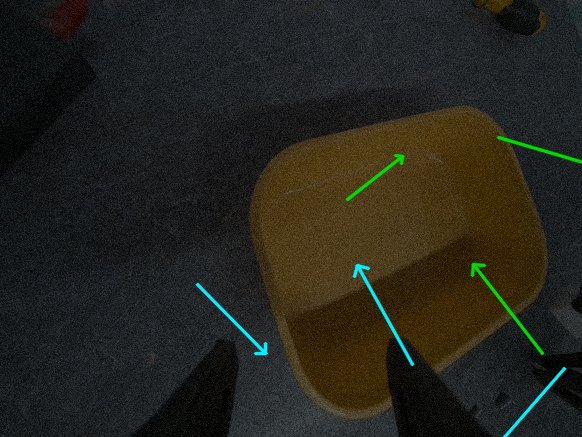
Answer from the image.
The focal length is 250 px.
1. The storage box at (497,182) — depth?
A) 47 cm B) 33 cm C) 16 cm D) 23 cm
D) 23 cm
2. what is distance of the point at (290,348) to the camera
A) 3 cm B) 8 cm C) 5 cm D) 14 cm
D) 14 cm
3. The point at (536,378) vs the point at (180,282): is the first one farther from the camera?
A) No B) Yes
B) Yes
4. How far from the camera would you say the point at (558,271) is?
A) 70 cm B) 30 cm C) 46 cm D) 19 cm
B) 30 cm
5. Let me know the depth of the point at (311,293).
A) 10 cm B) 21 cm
B) 21 cm
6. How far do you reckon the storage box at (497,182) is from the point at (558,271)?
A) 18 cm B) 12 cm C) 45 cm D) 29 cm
A) 18 cm
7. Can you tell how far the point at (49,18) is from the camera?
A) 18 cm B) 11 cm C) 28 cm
A) 18 cm
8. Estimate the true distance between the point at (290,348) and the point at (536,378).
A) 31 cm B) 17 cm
A) 31 cm
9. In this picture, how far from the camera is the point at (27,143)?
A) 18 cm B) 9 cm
A) 18 cm
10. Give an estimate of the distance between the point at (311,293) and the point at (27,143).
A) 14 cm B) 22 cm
B) 22 cm
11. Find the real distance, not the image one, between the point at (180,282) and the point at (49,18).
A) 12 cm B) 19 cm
B) 19 cm
